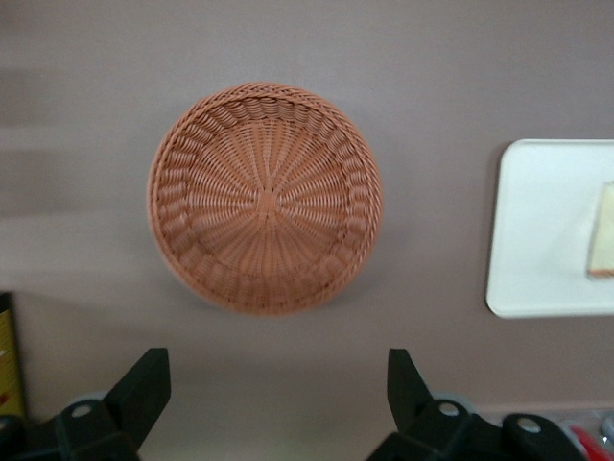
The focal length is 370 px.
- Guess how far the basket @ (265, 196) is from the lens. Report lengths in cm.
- Around 50.8 cm.
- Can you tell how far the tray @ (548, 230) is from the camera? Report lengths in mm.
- It's 557 mm away.
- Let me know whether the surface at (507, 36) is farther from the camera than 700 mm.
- no
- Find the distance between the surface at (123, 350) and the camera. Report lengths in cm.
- 55.2 cm, roughly.
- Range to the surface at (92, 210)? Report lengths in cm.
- It's roughly 50.8 cm from the lens.
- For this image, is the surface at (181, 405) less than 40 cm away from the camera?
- no
